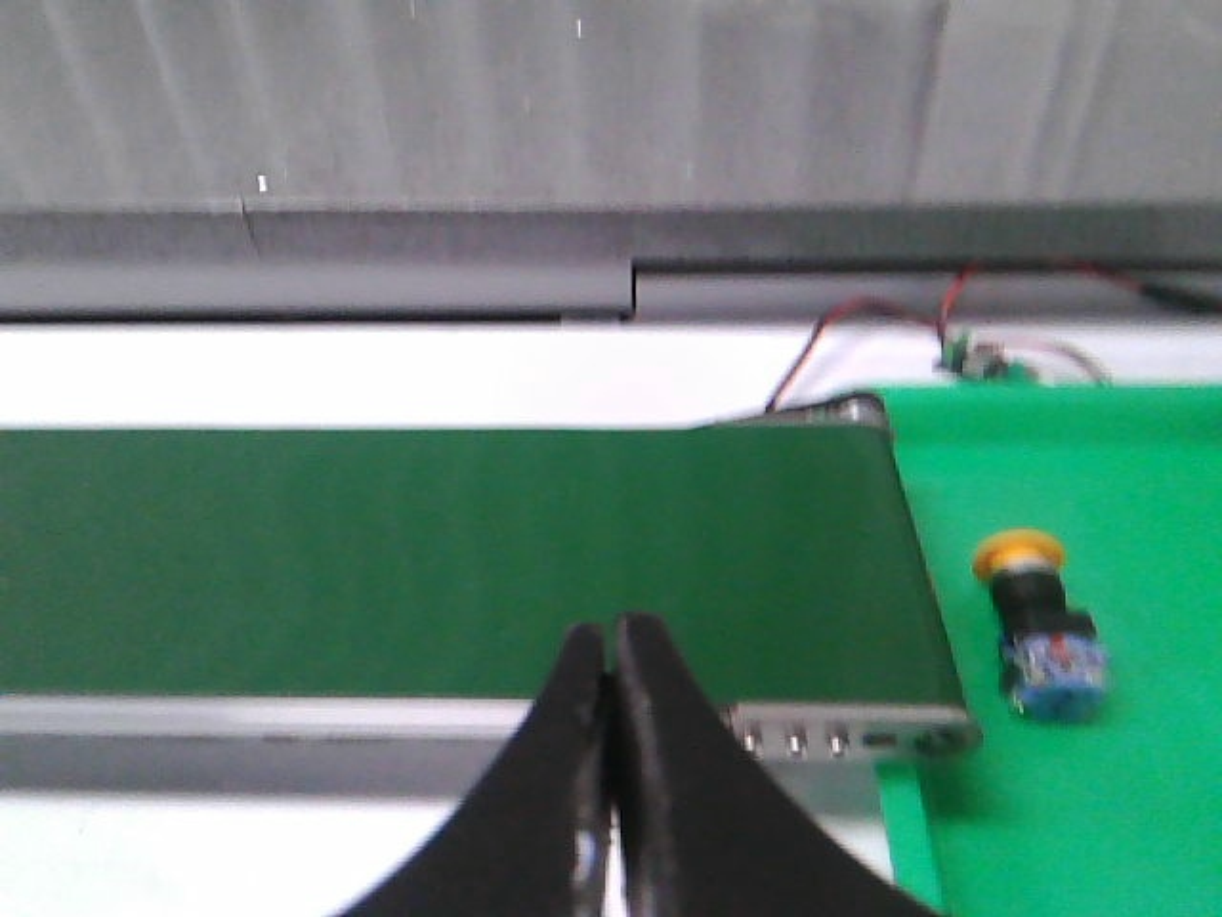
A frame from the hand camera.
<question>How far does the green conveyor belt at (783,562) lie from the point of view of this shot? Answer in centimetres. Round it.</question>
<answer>Close to 36 cm.</answer>
